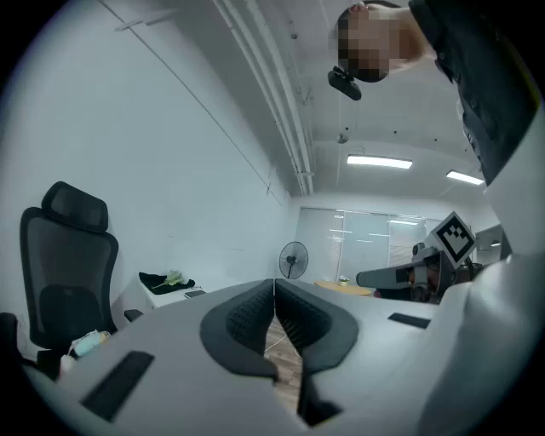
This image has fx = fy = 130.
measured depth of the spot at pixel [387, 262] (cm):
223
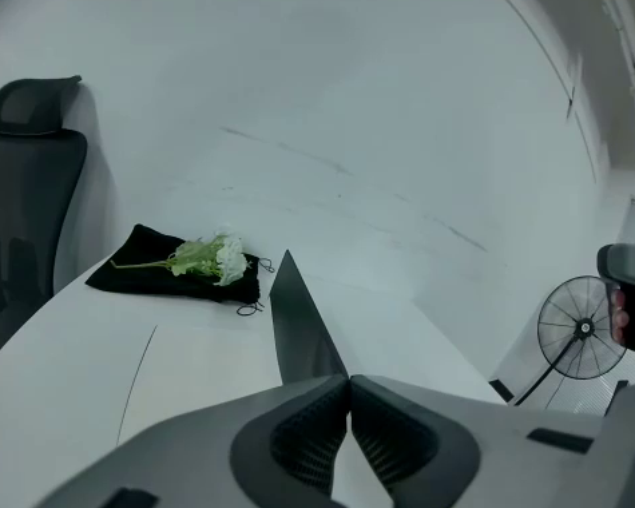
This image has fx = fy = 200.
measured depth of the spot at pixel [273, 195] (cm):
50
